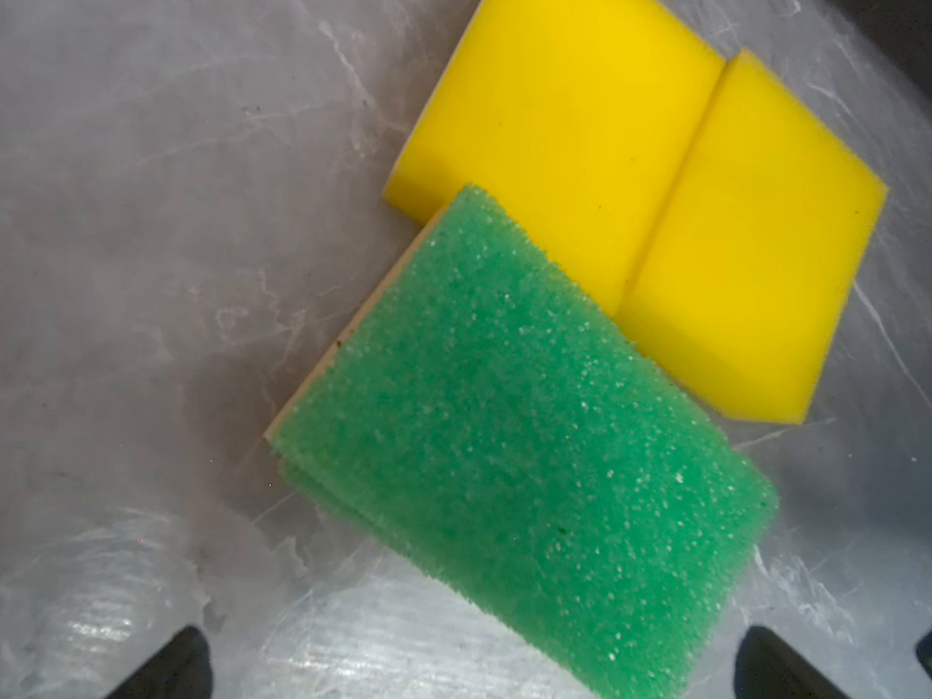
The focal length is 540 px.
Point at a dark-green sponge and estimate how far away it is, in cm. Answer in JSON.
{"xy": [487, 426], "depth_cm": 12.0}
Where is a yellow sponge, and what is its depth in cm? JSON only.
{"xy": [734, 301], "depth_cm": 16.0}
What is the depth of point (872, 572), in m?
0.215
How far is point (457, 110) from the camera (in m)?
0.138
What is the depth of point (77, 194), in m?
0.134
